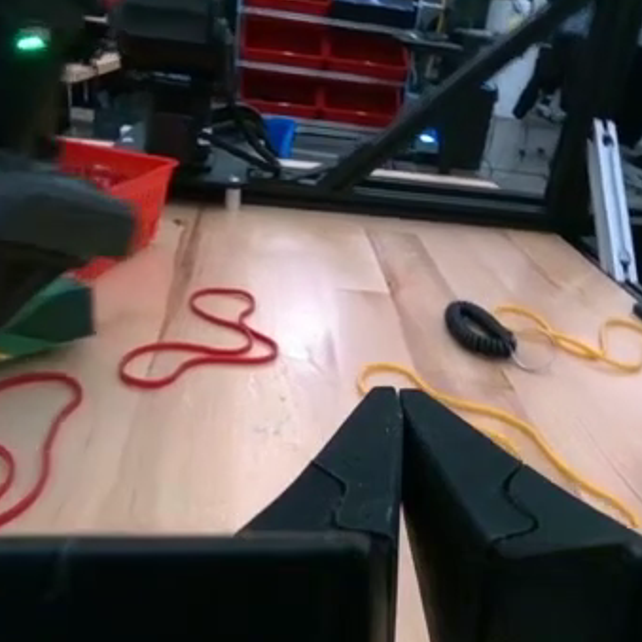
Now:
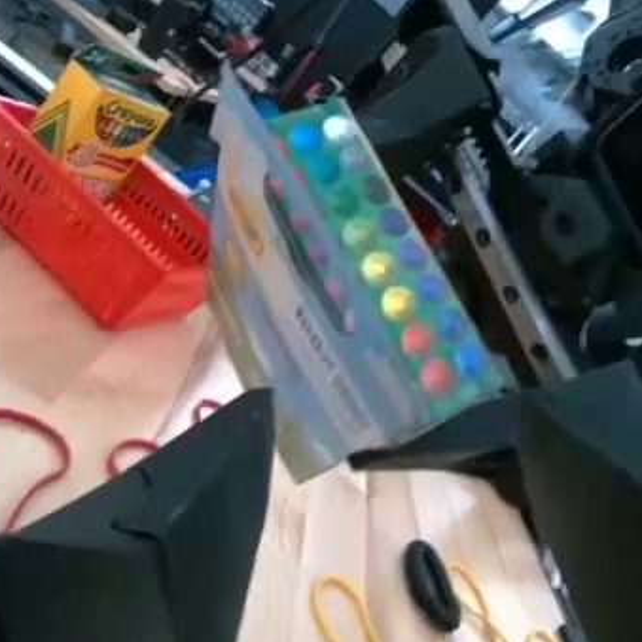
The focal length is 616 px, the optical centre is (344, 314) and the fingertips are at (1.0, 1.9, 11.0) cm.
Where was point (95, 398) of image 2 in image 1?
[90, 337]
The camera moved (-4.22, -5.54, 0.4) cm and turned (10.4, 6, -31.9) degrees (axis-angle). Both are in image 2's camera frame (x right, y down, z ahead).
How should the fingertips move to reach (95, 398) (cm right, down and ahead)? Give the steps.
In image 1: (90, 337)
Lens distortion: small
Corrected for the turn = (90, 337) rotated by (-10.4, -6, 31.9) degrees = (10, 284)
Disparity in y = 284 - 398 = -114 px
Pixels from centre = 284 - 314 = -30 px
Depth = (focal length * move down - pixels from centre * move ahead) / disparity = (616 * (-5.54) - (-30) * 0.4) / (-114) = (-3412.64 - (-12)) / (-114) = -3400.64 / (-114) = 29.8 cm
Right of the camera = (x - centre x) * depth / focal length = (95 - 344) * 29.8 / 616 = -12.0 cm
Down from the camera = (y - centre y) * depth / focal length = (398 - 314) * 29.8 / 616 = 4.1 cm
Offset = (right, down, depth) - fingertips = (-12.0, 4.1, 29.8) - (1.0, 1.9, 11.0) = (-13.0, 2.2, 18.8) cm
Between the fingers? no
